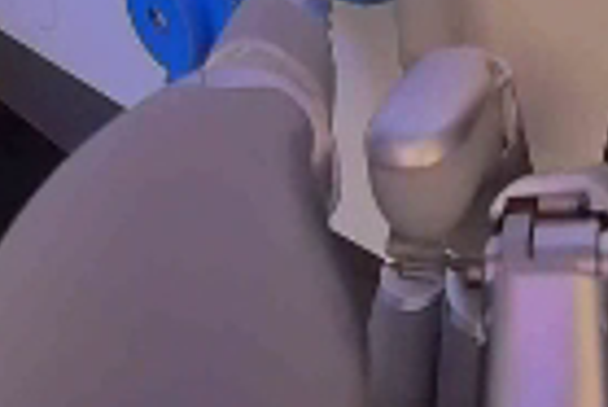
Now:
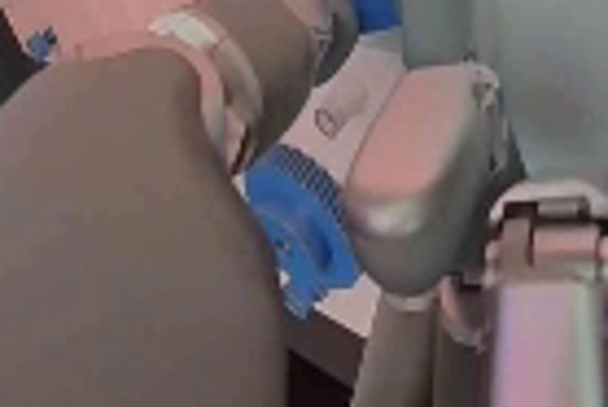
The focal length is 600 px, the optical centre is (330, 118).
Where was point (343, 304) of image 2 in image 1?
hidden
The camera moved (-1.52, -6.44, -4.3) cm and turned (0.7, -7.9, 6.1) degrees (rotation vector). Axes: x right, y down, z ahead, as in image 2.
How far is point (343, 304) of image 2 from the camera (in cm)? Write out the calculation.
Match in image 1: hidden, so can't triangulate
Depth by eye ~ 27.8 cm
